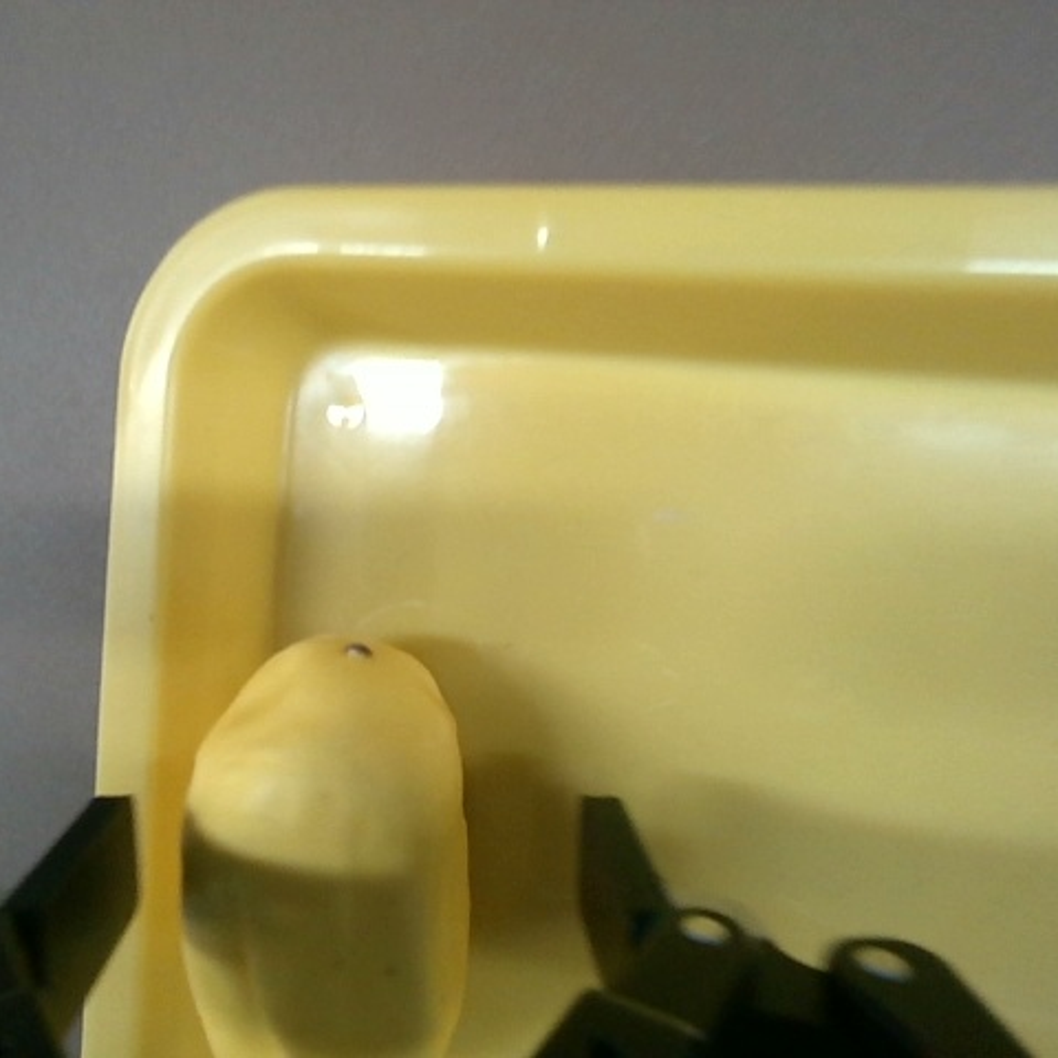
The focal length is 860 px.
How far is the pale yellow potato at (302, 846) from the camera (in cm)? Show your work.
Actual size ≈ 5.6 cm
Edge pixels: (181, 846), (466, 846)
Size in the image = 466 - 181 = 285 px
Depth = focal length × actual size / size in the image = 860 × 5.6 / 285 = 16.9 cm
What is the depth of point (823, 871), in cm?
17.4
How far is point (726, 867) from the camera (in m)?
0.180
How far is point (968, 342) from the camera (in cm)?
15.1
